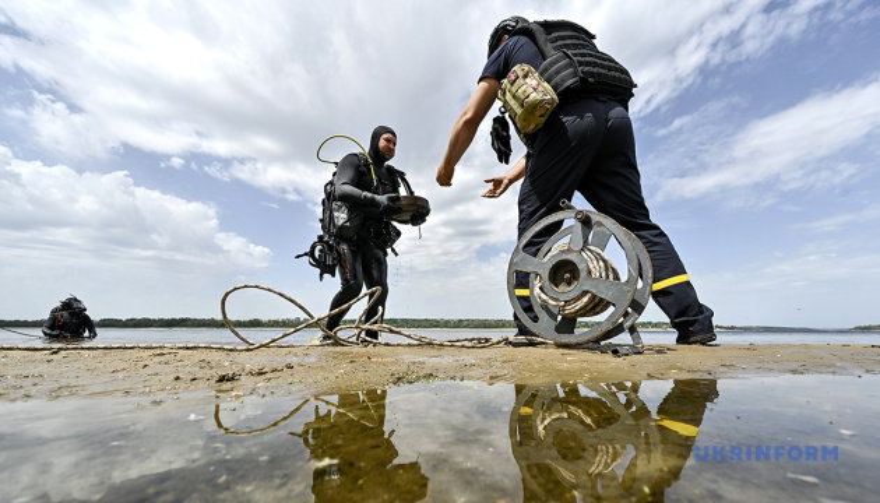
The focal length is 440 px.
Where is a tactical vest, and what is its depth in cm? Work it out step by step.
Position in the image: (576, 60)
Edge pixels: (521, 25), (632, 97)
Apparent span = sqrt((632 - 521)^2 + (97 - 25)^2) = 132 px
True span: about 48.3 cm
Depth = focal length * true span / apparent span = 440 * 48.3 / 132 = 161.0 cm
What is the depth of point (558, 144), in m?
1.644
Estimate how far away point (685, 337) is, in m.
1.687
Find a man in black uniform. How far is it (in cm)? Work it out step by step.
Position in the image: (577, 157)
Edge pixels: (499, 25), (689, 341)
Apparent span = sqrt((689 - 499)^2 + (341 - 25)^2) = 369 px
True span: about 139.6 cm
Depth = focal length * true span / apparent span = 440 * 139.6 / 369 = 166.5 cm
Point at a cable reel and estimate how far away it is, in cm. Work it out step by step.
Position in the image: (583, 278)
Edge pixels: (517, 243), (643, 310)
Apparent span = sqrt((643 - 517)^2 + (310 - 243)^2) = 143 px
True span: about 50.2 cm
Depth = focal length * true span / apparent span = 440 * 50.2 / 143 = 154.5 cm
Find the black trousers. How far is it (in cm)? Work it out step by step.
Position in the image: (609, 190)
Edge pixels: (551, 115), (690, 336)
Apparent span = sqrt((690 - 551)^2 + (336 - 115)^2) = 261 px
True span: about 98.1 cm
Depth = focal length * true span / apparent span = 440 * 98.1 / 261 = 165.4 cm
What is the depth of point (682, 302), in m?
1.604
